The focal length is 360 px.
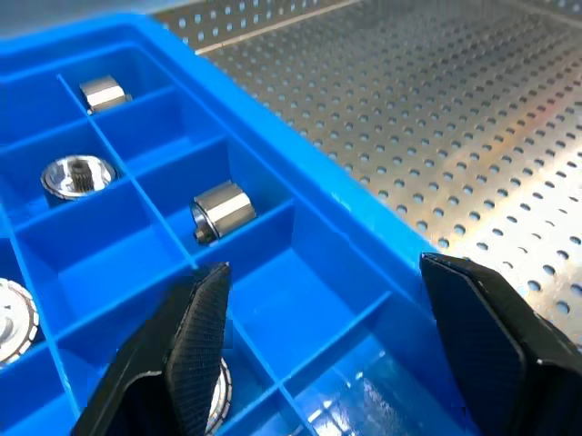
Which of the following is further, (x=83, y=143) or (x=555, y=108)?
(x=555, y=108)

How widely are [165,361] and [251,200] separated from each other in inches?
5.30

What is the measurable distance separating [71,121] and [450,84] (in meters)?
0.30

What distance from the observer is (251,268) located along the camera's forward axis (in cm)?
17.4

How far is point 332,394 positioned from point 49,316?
11.2cm

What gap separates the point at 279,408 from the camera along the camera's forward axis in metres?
0.13

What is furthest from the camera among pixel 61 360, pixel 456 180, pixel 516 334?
pixel 456 180

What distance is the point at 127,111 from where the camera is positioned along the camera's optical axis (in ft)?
0.65

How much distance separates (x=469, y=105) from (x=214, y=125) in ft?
0.73

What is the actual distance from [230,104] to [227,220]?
0.05 meters

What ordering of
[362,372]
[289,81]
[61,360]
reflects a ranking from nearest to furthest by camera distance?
[61,360] → [362,372] → [289,81]

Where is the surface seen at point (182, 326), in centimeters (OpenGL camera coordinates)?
(-2.1, -2.1, -7.0)

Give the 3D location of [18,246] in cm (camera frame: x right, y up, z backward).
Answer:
(-11.0, -1.1, -14.2)

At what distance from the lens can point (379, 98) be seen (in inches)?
11.72

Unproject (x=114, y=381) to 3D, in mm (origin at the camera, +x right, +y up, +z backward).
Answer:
(-31, -28, -61)

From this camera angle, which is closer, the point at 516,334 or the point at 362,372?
the point at 516,334

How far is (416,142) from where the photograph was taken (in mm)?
265

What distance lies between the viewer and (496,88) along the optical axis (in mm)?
311

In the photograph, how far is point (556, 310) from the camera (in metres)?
0.19

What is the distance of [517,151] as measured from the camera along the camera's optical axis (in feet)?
0.88

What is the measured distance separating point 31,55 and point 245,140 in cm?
13.7

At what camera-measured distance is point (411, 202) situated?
22.6 cm

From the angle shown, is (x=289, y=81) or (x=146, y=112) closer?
(x=146, y=112)
